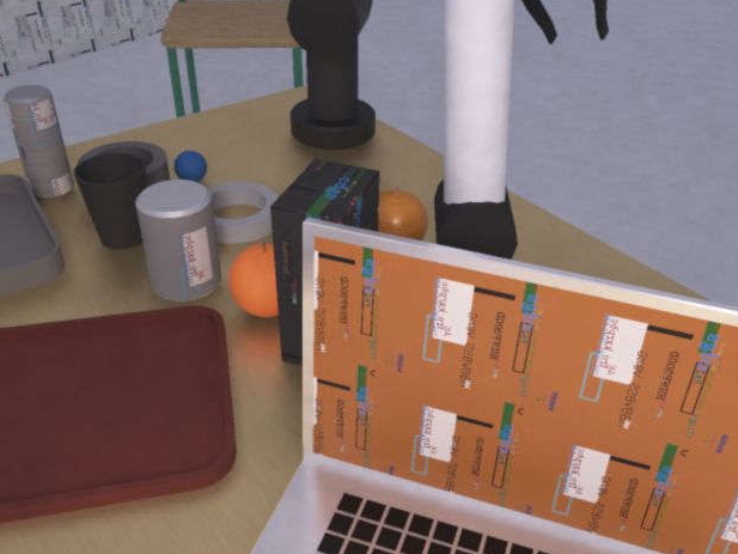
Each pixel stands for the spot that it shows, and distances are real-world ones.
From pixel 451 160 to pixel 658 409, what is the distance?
1.028 feet

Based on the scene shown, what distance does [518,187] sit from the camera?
249.1 cm

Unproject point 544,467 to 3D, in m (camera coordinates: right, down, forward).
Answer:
(0.126, 0.136, 0.526)

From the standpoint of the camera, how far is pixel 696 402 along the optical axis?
1.507 feet

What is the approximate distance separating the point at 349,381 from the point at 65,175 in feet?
1.93

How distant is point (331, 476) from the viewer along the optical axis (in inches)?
23.30

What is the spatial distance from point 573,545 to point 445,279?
0.23 m

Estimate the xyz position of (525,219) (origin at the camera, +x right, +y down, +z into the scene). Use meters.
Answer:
(0.201, -0.074, 0.940)

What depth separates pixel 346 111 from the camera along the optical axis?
1088 mm

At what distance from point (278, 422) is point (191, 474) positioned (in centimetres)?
9.2

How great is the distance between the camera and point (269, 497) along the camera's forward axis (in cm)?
59.0

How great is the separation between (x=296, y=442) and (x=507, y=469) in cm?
19.1

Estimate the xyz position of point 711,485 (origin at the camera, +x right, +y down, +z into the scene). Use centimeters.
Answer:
(22.8, 13.9, 48.5)

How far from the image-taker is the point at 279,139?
43.96 inches

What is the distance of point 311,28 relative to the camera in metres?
1.00

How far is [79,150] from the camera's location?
1075 mm

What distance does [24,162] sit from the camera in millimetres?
932
